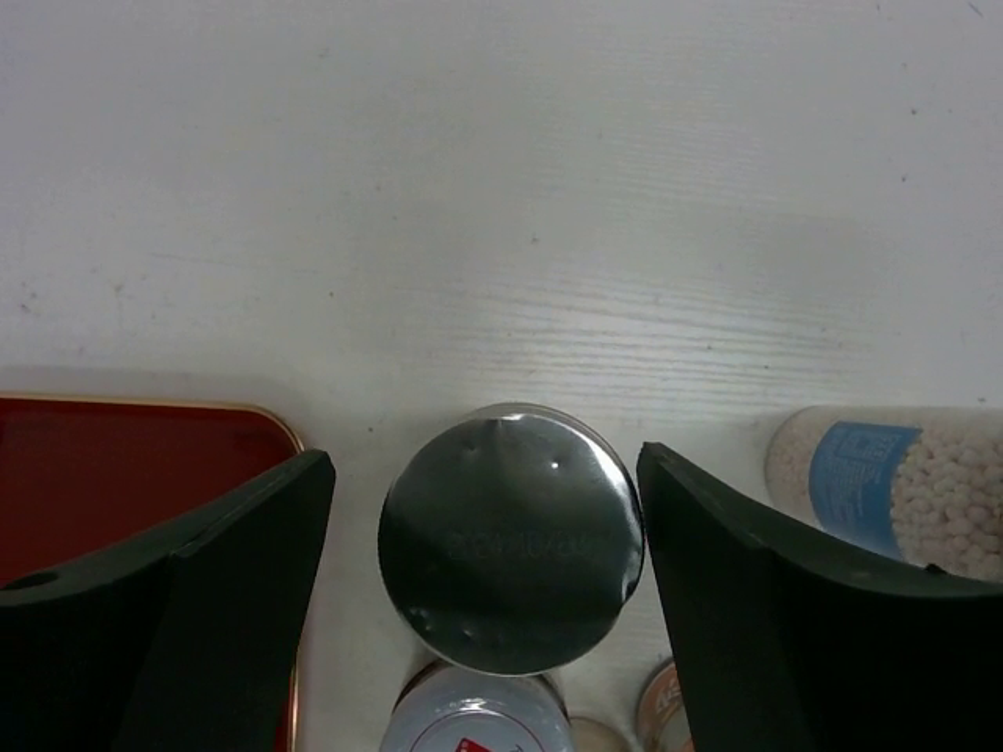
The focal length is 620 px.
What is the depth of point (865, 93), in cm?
28.7
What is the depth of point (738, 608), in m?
0.09
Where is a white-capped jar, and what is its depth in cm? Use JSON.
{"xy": [450, 708], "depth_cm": 18.4}
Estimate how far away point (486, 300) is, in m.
0.28
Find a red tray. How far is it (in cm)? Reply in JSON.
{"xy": [96, 470], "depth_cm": 27.8}
